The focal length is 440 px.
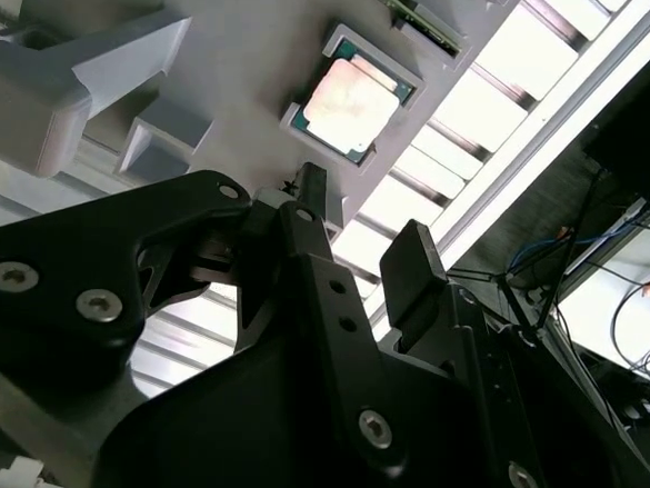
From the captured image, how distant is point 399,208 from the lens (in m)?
0.303

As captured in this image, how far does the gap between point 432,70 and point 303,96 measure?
74 millimetres

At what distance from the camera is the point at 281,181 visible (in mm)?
285

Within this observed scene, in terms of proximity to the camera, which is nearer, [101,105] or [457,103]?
[101,105]

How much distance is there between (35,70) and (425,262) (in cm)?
12.3

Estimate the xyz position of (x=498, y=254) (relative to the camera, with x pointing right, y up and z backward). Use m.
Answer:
(0.535, -0.031, -1.352)

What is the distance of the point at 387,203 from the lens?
0.301 metres

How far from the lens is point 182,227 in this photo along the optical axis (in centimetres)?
9.4

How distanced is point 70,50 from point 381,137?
0.173 meters

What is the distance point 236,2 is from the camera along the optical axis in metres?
0.228

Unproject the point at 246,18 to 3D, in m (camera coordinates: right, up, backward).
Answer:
(-0.042, 0.119, -0.232)

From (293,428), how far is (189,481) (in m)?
0.018

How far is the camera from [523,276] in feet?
4.460

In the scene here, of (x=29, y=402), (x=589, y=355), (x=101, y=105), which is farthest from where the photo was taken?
(x=589, y=355)

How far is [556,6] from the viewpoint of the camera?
23.3 centimetres

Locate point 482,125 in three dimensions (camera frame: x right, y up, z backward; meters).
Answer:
(0.097, 0.073, -0.270)

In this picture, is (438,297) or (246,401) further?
(438,297)

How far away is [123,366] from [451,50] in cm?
21.4

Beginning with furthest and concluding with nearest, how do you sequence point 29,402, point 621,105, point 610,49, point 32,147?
point 621,105 > point 610,49 > point 32,147 > point 29,402

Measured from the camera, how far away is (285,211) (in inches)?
4.42

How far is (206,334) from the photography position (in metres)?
0.370

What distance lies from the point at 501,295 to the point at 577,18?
3.770 ft

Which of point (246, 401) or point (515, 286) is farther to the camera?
point (515, 286)
